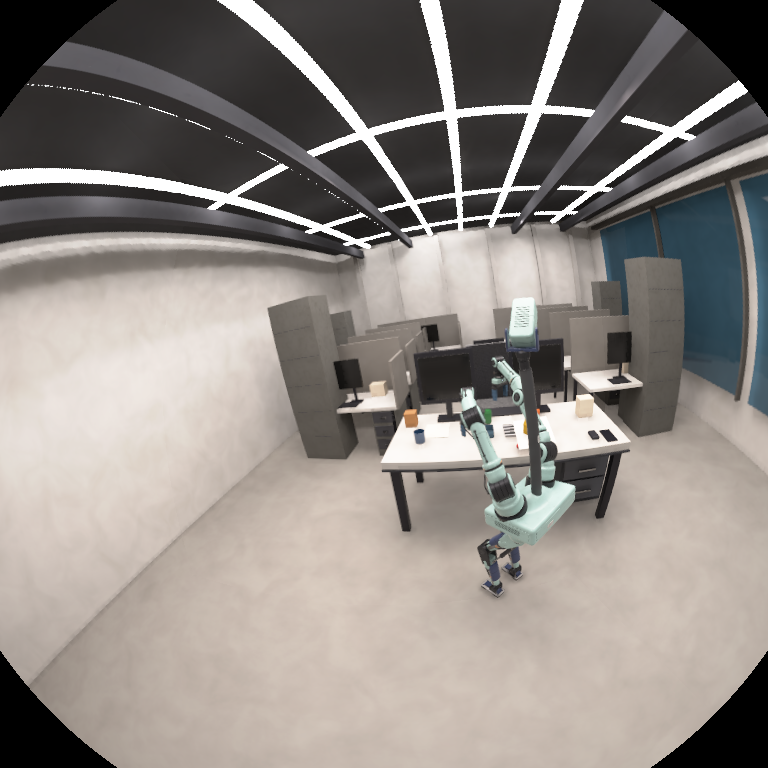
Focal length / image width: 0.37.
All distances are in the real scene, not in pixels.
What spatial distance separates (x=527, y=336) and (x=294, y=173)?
261.8 cm

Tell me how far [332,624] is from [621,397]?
4.03 m

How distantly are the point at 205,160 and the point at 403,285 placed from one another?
5.46 meters

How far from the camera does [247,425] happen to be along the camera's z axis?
359.3cm

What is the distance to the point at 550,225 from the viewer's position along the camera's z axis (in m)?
5.03

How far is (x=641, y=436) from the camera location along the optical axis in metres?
2.33

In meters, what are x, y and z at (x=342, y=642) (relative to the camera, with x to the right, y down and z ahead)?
(-0.255, 1.588, 1.202)

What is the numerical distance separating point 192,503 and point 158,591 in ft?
3.88

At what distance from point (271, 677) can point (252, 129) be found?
127.74 inches

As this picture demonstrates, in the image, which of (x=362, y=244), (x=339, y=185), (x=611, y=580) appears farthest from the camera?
(x=362, y=244)

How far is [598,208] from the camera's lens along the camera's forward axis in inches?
116.06

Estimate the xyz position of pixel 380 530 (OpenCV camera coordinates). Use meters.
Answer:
(-0.030, 1.258, 2.198)

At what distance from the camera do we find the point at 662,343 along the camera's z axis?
77.71 inches

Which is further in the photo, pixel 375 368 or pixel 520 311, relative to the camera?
pixel 375 368

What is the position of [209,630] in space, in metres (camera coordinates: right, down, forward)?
(-1.261, 1.782, 1.190)

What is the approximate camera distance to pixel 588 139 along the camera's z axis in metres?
1.23

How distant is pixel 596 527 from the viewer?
5.119ft

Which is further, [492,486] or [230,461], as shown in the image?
[230,461]

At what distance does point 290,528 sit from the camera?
7.693 ft

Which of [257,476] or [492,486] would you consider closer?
[492,486]

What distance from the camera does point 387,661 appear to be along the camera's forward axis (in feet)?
3.44

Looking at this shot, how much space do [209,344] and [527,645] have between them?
13.611 feet

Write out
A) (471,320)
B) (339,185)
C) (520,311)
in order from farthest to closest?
(471,320) > (339,185) > (520,311)
